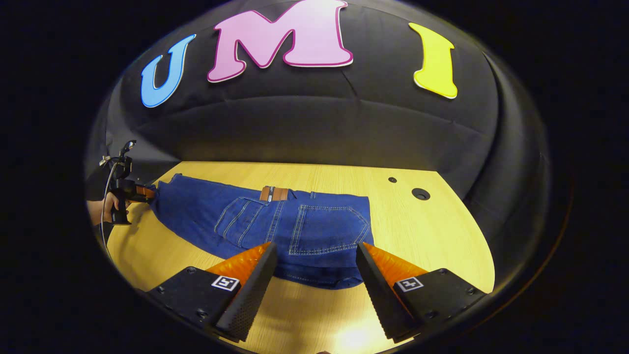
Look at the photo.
Need to know the nearer one: the point at (205, 141) or the point at (395, 88).

point at (395, 88)

the depth at the point at (254, 80) in millimetres?

283

For this photo, is the point at (256, 262) or the point at (363, 168) closer to the camera?

point at (256, 262)

Estimate the distance from the camera to the point at (402, 130). Answer in millimetres.

363

